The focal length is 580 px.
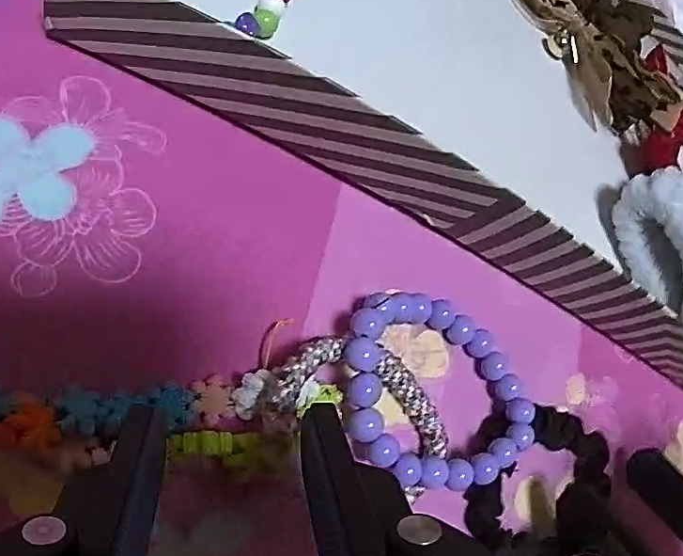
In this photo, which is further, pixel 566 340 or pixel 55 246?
pixel 566 340

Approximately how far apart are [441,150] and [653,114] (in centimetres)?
17.3

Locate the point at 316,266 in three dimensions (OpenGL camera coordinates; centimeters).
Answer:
(-0.8, 0.3, -17.3)

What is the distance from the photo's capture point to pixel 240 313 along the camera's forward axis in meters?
0.16

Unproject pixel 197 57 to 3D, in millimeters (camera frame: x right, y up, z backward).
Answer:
(-38, 61, -149)

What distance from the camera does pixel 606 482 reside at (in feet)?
0.64

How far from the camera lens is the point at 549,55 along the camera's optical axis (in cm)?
27.5

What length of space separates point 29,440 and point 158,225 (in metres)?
0.07

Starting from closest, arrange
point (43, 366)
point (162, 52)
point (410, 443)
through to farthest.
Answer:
1. point (43, 366)
2. point (162, 52)
3. point (410, 443)

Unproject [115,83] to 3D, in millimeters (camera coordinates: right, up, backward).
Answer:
(-67, 60, -160)

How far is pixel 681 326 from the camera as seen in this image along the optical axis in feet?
0.66

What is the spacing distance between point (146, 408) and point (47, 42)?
4.78 inches

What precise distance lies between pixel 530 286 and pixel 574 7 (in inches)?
6.55

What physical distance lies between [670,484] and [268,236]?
181 millimetres

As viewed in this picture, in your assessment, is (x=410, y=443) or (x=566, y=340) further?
(x=566, y=340)

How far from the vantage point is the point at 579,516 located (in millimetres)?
168

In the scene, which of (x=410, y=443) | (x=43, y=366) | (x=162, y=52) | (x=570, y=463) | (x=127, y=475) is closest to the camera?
(x=127, y=475)

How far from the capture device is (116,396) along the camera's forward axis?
132 mm

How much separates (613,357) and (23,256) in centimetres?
22.8

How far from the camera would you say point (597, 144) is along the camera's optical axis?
27.0 cm

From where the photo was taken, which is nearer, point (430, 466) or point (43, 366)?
point (43, 366)

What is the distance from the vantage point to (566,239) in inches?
6.94

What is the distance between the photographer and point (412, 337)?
0.18 metres
